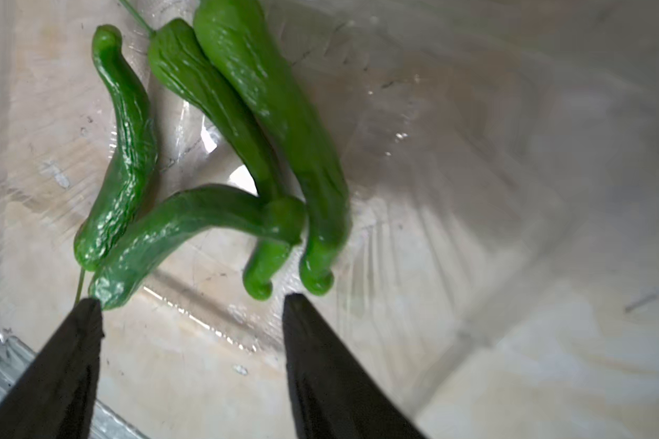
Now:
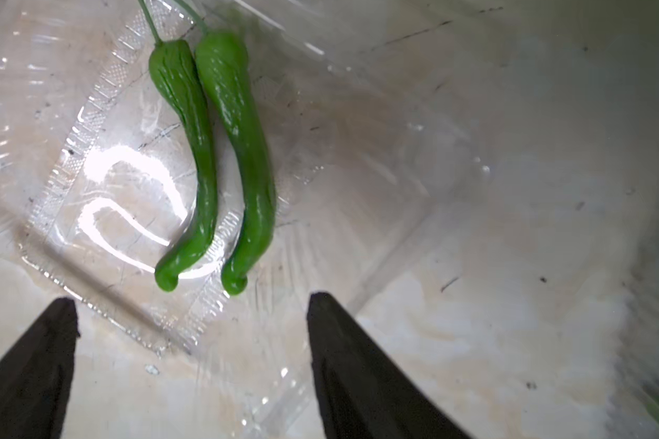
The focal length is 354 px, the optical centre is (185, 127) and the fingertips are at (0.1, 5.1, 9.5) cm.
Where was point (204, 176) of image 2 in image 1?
[255, 170]
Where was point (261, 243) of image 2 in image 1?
[335, 240]
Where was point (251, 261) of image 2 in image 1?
[329, 258]
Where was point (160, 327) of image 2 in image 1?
[244, 325]
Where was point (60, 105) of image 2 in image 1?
[103, 118]
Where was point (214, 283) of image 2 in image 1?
[294, 281]
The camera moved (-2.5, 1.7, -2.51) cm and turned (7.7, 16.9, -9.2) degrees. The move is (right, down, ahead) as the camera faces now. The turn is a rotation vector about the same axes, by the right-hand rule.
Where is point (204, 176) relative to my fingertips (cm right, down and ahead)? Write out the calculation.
Match in image 1: (255, 170)
Lens distortion: small
Corrected for the turn = (255, 170) rotated by (-7.7, -16.9, 9.2) degrees = (139, 221)
Shift in x = 139 − 204 = -65 px
Pixels from centre = 139 − 185 = -46 px
Depth = (focal length × move right − pixels from centre × move ahead) / shift = (354 × (-2.5) − (-46) × (-2.51)) / (-65) = (-885 − 115.46) / (-65) = -1000.46 / (-65) = 15.4 cm
Right of the camera = (x − centre x) × depth / focal length = (204 − 185) × 15.4 / 354 = 0.8 cm
Down from the camera = (y − centre y) × depth / focal length = (176 − 127) × 15.4 / 354 = 2.1 cm
From the fingertips = (right, down, depth) − fingertips = (0.8, 2.1, 15.4) − (0.1, 5.1, 9.5) = (0.7, -3.0, 5.9) cm
Would the fingertips close on that exact spot? no
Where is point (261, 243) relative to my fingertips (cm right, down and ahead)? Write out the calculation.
Match in image 1: (335, 240)
Lens distortion: small
Corrected for the turn = (335, 240) rotated by (-7.7, -16.9, 9.2) degrees = (205, 299)
Shift in x = 205 − 261 = -56 px
Pixels from centre = 205 − 185 = 20 px
Depth = (focal length × move right − pixels from centre × move ahead) / shift = (354 × (-2.5) − 20 × (-2.51)) / (-56) = (-885 − (-50.2)) / (-56) = -834.8 / (-56) = 14.9 cm
Right of the camera ≈ 3.2 cm
Down from the camera ≈ 4.6 cm
From the fingertips = (right, down, depth) − fingertips = (3.2, 4.6, 14.9) − (0.1, 5.1, 9.5) = (3.1, -0.5, 5.4) cm
Would the fingertips close on that exact spot? no
